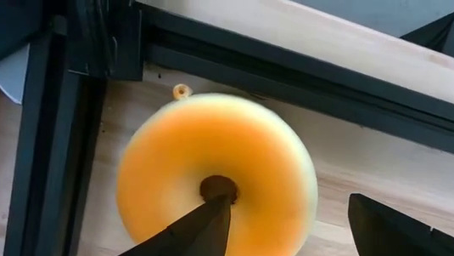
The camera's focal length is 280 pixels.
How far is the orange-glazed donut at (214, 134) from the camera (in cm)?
10.7
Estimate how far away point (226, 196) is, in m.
0.10
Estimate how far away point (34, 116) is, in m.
0.11
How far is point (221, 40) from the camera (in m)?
0.10
